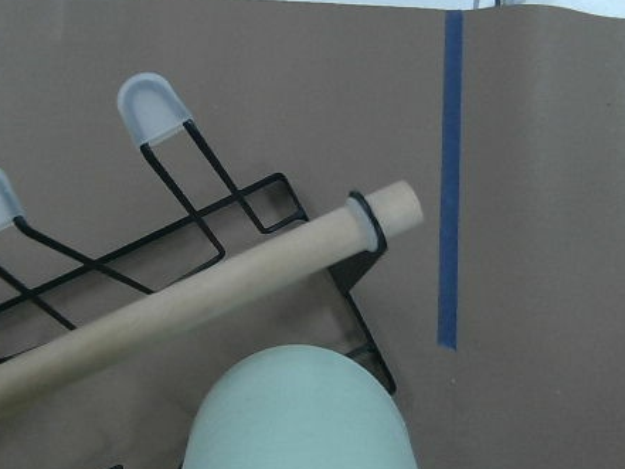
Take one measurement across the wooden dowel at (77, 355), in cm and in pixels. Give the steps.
Real size ≈ 1.2 cm
Endpoints: (68, 335), (87, 375)
Size in pixels = √((87 - 68)² + (375 - 335)²) = 44 px
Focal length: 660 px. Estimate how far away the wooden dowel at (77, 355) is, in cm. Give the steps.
Distance = focal length × real size / size in pixels = 660 × 1.2 / 44 = 18.0 cm
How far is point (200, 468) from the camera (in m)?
0.143
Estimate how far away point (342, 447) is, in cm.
13.9
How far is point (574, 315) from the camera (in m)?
0.351
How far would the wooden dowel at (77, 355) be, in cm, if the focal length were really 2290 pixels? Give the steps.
Distance = focal length × real size / size in pixels = 2290 × 1.2 / 44 = 62.5 cm
